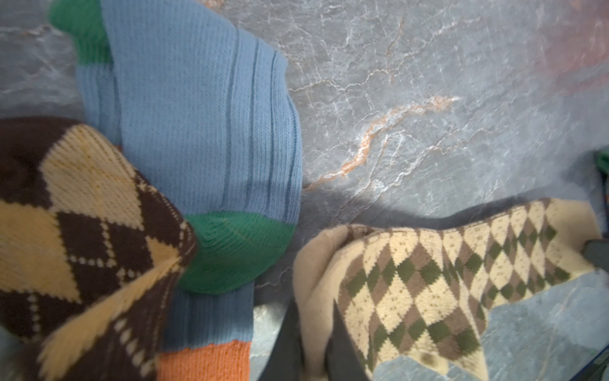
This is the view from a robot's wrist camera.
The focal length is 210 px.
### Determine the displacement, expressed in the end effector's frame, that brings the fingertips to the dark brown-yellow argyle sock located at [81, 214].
Left 9 cm / up 4 cm / forward 1 cm.

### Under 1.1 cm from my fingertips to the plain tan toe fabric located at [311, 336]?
No.

